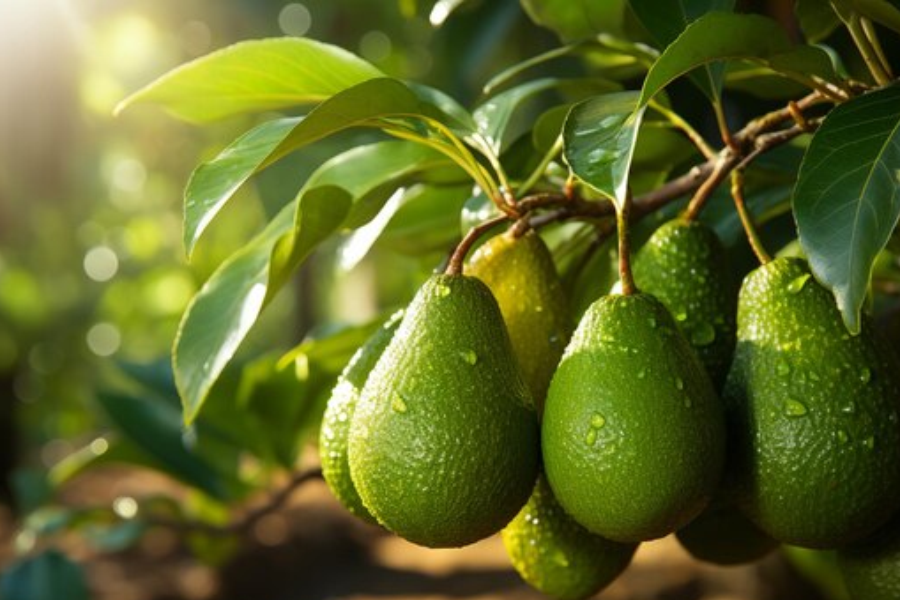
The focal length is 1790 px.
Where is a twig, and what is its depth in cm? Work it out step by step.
Position in the image: (469, 241)
Edge pixels: (444, 273), (501, 215)
Apparent size = √((501 − 444)² + (273 − 215)²) = 81 px
True size ≈ 3.1 cm
Distance = focal length × true size / apparent size = 1790 × 3.1 / 81 = 68.5 cm
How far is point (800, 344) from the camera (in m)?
0.653
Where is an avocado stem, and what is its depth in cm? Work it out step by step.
Position in the image: (747, 218)
Edge pixels: (732, 170), (762, 262)
Apparent size = √((762 − 732)² + (262 − 170)²) = 97 px
True size ≈ 3.7 cm
Distance = focal length × true size / apparent size = 1790 × 3.7 / 97 = 68.3 cm
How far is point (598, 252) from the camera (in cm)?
76.9
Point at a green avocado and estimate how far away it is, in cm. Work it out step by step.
Position in the image: (816, 415)
Edge pixels: (777, 259), (844, 542)
Apparent size = √((844 − 777)² + (542 − 259)²) = 291 px
True size ≈ 10.6 cm
Distance = focal length × true size / apparent size = 1790 × 10.6 / 291 = 65.2 cm
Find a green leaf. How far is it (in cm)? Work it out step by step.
Position in the image: (255, 80)
Edge pixels: (117, 108), (368, 62)
Apparent size = √((368 − 117)² + (108 − 62)²) = 255 px
True size ≈ 10.3 cm
Distance = focal length × true size / apparent size = 1790 × 10.3 / 255 = 72.3 cm
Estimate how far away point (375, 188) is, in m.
0.733
